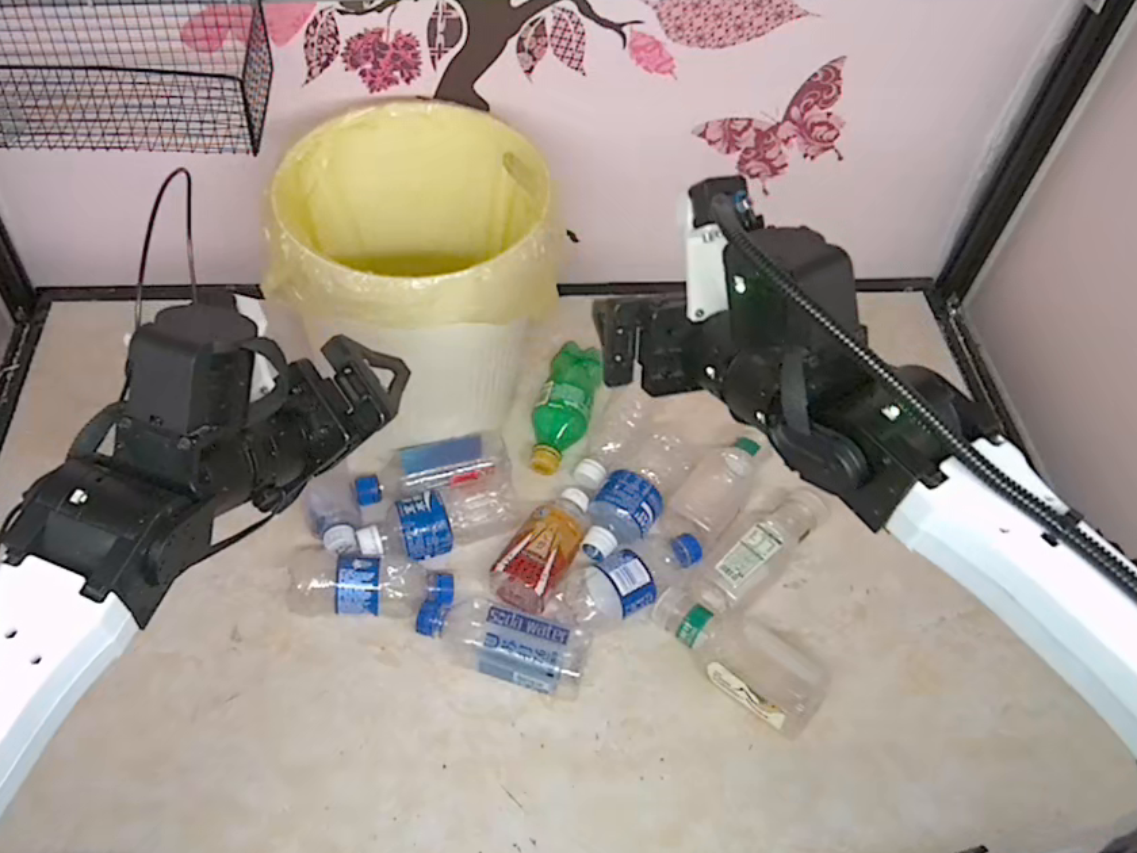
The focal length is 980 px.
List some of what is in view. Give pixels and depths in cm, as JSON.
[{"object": "soda water labelled bottle", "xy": [527, 650], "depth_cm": 87.4}, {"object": "clear slim bottle beside bin", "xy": [332, 507], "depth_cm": 101.2}]
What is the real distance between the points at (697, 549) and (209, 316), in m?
0.592
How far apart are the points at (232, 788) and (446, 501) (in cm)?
32.2
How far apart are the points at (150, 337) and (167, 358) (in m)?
0.017
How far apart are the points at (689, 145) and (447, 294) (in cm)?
46.2
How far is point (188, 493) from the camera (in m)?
0.530
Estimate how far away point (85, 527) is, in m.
0.487
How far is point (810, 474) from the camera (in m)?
0.542
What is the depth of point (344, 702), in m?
0.904
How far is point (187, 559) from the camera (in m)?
0.524
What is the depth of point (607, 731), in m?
0.886
